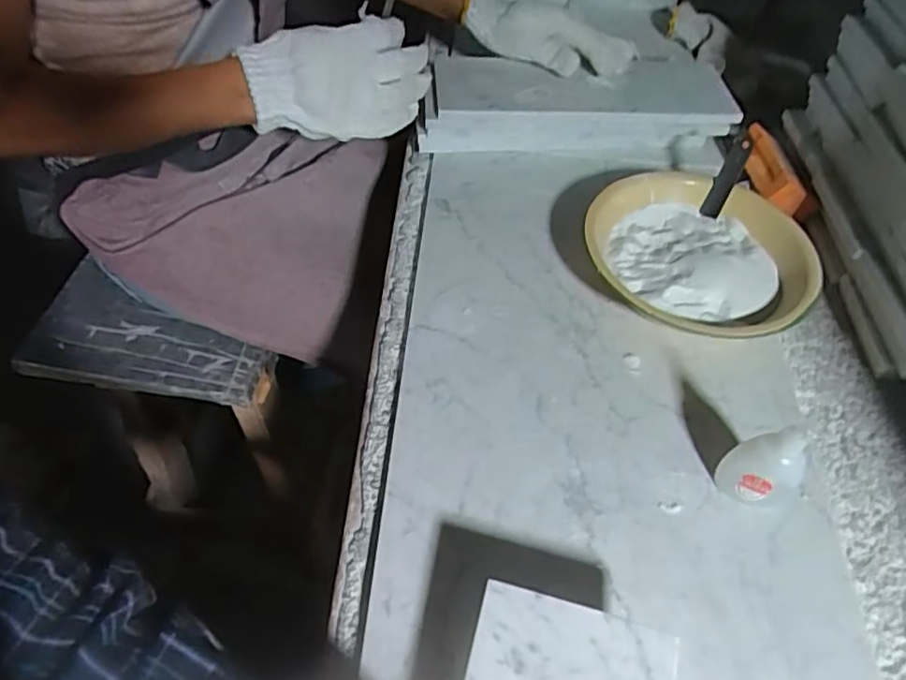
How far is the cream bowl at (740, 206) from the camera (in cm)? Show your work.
Edges: (583, 226), (822, 287)
Physical size ≈ 20.8 cm
Size in pixels = √((822 − 583)² + (287 − 226)²) = 247 px
Focal length ≈ 650 px
Distance = focal length × physical size ÷ size in pixels = 650 × 20.8 ÷ 247 = 54.7 cm
